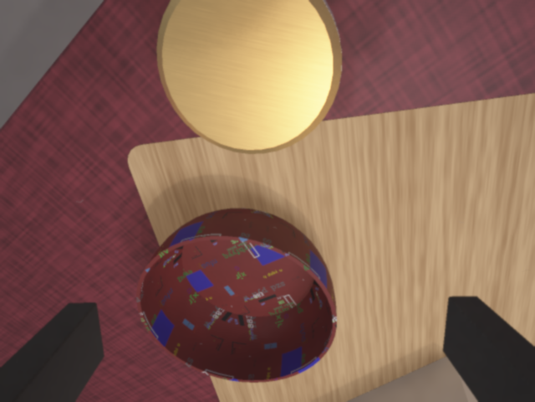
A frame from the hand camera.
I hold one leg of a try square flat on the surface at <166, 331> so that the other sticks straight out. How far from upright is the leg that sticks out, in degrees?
88
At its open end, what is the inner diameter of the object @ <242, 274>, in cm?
11.8
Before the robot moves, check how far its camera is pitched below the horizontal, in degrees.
59
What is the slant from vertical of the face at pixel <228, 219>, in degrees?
6
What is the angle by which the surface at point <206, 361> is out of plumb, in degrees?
1
